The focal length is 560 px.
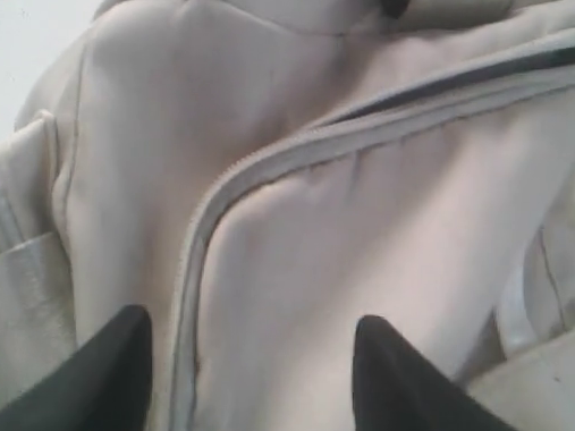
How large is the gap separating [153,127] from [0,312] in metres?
0.07

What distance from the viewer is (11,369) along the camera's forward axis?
0.15 metres

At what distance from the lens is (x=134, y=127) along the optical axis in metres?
0.16

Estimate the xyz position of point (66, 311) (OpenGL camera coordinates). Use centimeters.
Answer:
(-6.2, -2.7, -15.6)

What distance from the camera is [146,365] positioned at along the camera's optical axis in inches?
4.39

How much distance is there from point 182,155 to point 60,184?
36 millimetres

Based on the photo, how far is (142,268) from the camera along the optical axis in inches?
6.33

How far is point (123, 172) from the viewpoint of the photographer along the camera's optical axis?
160mm

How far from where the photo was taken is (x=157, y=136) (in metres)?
0.17

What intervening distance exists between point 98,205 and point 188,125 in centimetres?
3.7

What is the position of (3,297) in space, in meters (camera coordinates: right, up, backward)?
(-0.079, -0.023, -0.152)

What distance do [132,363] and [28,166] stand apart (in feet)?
0.28

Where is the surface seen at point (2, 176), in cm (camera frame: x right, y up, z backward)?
(-7.9, 1.1, -15.2)

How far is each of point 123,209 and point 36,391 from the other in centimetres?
8.4

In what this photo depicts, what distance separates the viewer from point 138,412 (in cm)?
10.7

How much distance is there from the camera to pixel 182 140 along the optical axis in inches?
6.68

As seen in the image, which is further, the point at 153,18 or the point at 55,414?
the point at 153,18

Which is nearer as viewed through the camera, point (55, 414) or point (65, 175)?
point (55, 414)

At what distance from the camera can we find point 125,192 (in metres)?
0.16

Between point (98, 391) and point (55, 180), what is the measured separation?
0.310 feet
